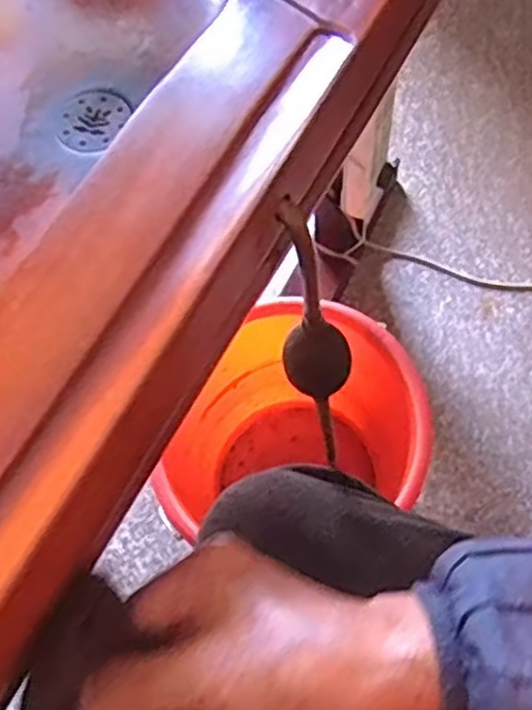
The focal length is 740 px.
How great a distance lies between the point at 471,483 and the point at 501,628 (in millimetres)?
777

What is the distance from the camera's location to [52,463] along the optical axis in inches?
10.64

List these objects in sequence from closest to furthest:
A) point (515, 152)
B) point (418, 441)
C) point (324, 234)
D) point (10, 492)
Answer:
1. point (10, 492)
2. point (418, 441)
3. point (324, 234)
4. point (515, 152)

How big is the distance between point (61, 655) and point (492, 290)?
97.9 centimetres

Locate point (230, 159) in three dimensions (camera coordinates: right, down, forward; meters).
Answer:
(-0.015, -0.082, 0.307)

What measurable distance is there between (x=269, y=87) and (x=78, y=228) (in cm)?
10.5

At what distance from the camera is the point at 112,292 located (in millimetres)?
292

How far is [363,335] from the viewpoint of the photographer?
2.835ft

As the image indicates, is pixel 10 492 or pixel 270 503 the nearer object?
pixel 10 492

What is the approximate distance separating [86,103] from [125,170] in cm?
5.5

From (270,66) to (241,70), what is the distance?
1.3 centimetres

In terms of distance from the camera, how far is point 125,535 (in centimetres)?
104.2

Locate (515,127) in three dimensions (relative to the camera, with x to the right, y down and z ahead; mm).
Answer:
(456, -414, 1299)

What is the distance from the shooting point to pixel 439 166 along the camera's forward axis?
1.249 meters

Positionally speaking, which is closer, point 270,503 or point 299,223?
point 299,223

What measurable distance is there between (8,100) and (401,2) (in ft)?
0.647

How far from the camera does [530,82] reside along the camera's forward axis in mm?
1322

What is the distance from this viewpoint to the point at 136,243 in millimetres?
299

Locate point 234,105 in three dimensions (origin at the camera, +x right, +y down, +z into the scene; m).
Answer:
(-0.014, -0.109, 0.317)

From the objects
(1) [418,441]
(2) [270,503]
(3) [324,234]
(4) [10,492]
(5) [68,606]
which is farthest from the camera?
(3) [324,234]

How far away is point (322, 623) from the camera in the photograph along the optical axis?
0.290 m

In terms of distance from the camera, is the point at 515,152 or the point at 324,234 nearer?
the point at 324,234

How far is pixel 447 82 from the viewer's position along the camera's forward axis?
133.5cm
